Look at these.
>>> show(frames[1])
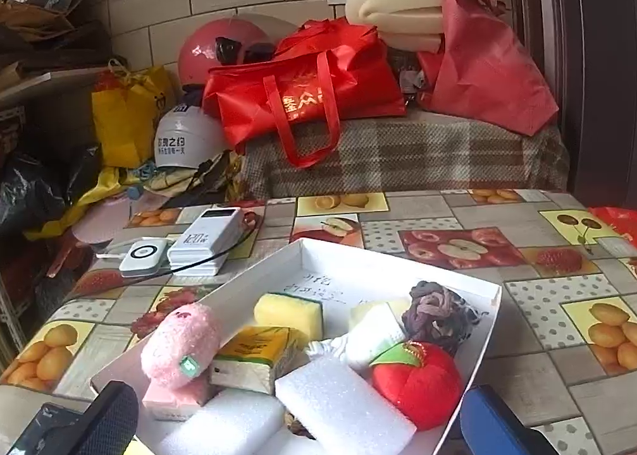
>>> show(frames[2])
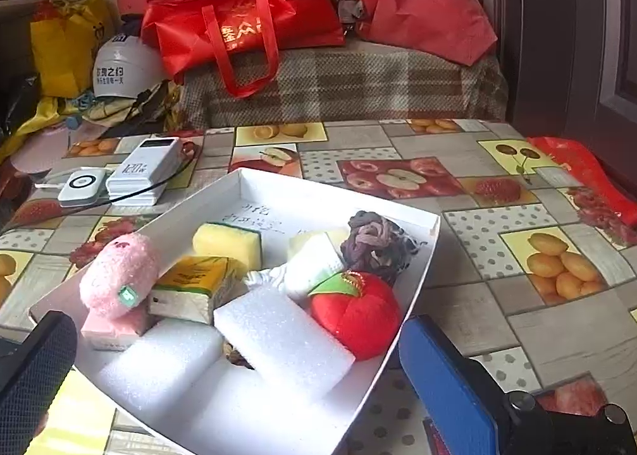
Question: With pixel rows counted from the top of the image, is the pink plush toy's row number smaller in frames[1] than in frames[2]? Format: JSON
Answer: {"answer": "no"}

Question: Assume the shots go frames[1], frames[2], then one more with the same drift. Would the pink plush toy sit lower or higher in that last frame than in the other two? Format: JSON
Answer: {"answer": "higher"}

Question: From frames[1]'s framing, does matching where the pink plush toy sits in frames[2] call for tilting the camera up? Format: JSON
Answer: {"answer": "no"}

